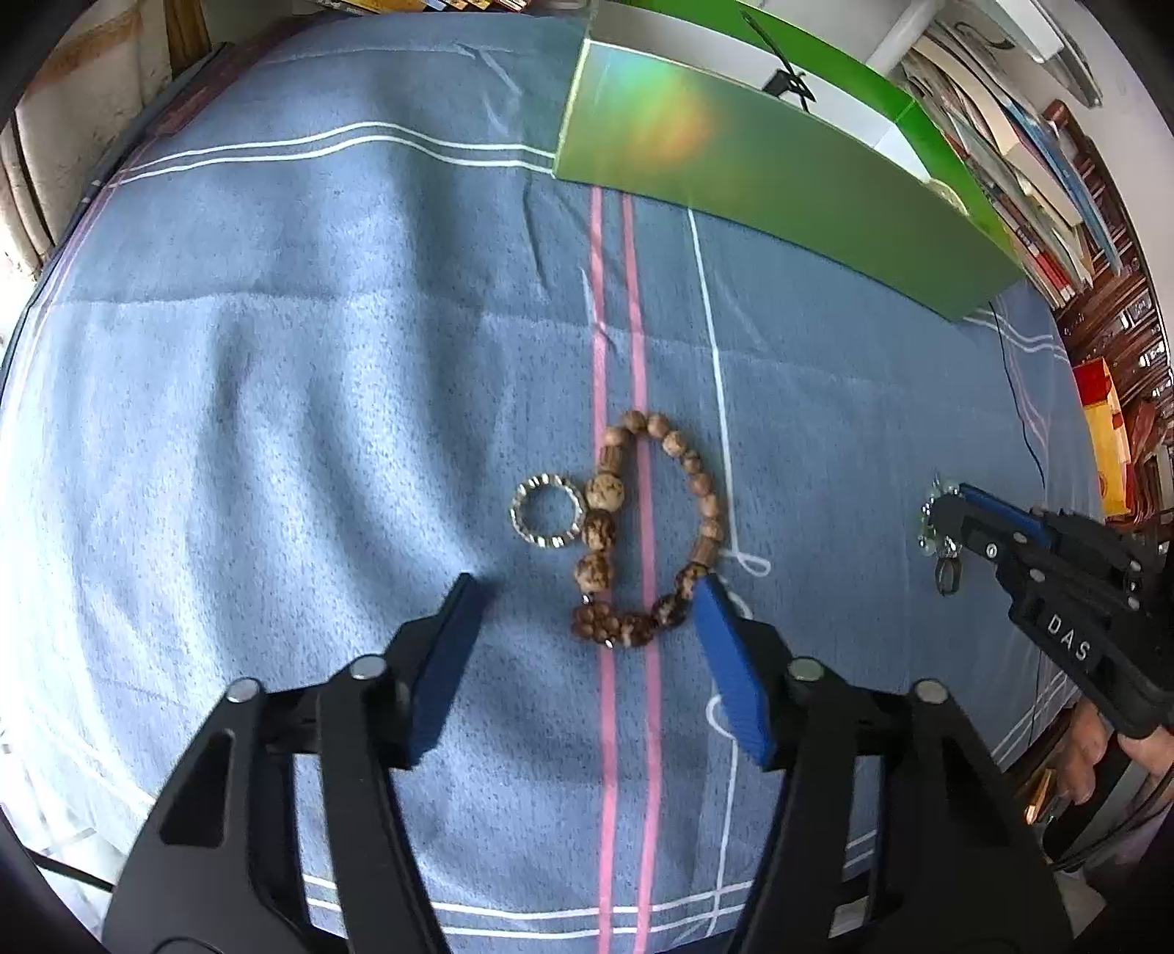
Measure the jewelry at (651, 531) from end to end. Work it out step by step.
True size ≈ 7.2 cm
Endpoints: (637, 646), (666, 418)
Size in pixels = √((666 − 637)² + (646 − 418)²) = 230 px
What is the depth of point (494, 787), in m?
0.108
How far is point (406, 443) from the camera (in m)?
0.128
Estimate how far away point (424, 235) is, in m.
0.148
